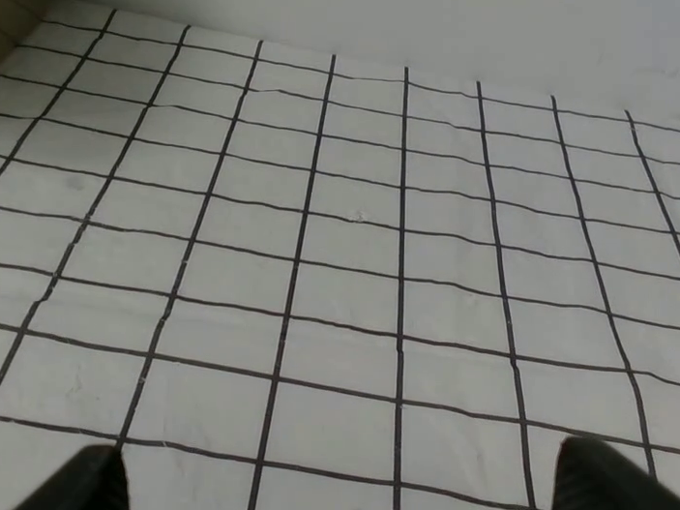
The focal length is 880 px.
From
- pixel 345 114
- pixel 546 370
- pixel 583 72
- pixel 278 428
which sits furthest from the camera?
pixel 583 72

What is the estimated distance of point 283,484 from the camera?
0.306 meters

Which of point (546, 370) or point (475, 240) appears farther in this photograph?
point (475, 240)

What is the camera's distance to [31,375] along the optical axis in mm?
323

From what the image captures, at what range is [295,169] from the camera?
0.483 metres

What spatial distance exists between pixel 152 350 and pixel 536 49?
37.9 cm

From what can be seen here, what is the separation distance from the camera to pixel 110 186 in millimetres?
437

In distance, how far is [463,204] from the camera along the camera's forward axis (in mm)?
485

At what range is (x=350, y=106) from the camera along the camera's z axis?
1.830 feet

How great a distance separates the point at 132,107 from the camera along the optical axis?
507 mm

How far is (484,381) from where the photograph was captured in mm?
369

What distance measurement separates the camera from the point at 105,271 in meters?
0.382

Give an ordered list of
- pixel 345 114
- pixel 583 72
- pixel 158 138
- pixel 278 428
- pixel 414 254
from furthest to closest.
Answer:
pixel 583 72 → pixel 345 114 → pixel 158 138 → pixel 414 254 → pixel 278 428

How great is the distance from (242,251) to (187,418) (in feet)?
0.366

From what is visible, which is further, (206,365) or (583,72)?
(583,72)

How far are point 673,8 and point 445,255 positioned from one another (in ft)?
0.882

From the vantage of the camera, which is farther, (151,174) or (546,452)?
(151,174)

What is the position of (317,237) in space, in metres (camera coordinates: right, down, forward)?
(-0.011, -0.009, 0.435)

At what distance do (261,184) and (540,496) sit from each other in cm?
22.2

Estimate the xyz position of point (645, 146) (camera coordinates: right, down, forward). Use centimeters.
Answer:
(20.0, -7.1, 58.4)

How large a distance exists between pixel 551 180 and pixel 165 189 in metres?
0.231

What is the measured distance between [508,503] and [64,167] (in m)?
0.271

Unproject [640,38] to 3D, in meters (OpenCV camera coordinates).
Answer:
(0.200, -0.144, 0.597)
